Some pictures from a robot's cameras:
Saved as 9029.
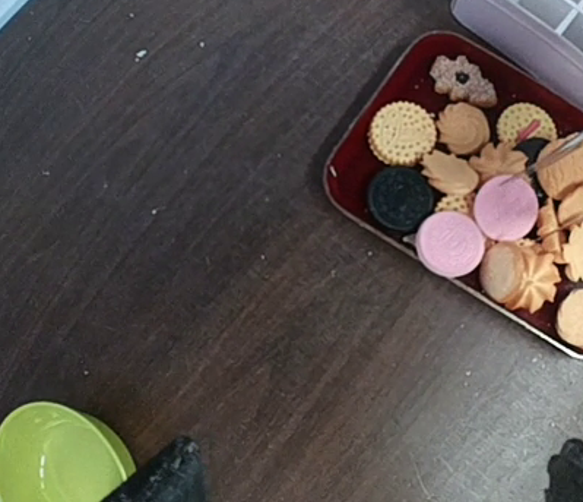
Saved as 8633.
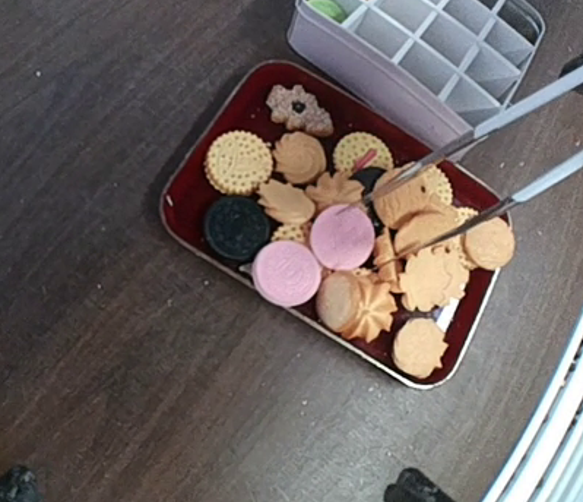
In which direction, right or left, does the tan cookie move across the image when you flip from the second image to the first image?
right
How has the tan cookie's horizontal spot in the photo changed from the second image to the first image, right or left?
right
